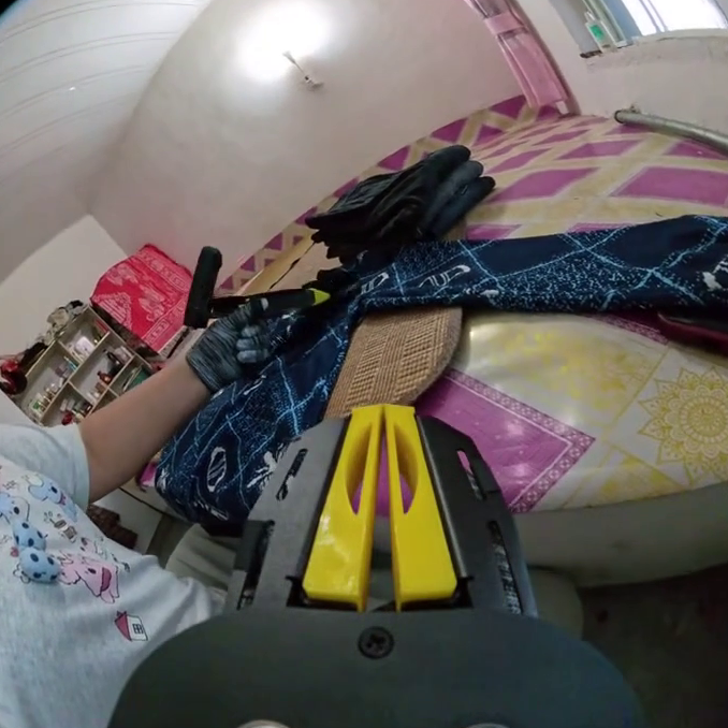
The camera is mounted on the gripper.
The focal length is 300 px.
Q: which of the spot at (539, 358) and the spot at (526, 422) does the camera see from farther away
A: The spot at (539, 358)
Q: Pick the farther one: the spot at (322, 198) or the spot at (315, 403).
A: The spot at (322, 198)
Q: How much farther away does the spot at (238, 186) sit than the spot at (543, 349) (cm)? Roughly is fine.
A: About 210 centimeters
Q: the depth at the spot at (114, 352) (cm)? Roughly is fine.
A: About 263 centimeters
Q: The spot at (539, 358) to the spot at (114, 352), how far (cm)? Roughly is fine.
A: About 368 centimeters
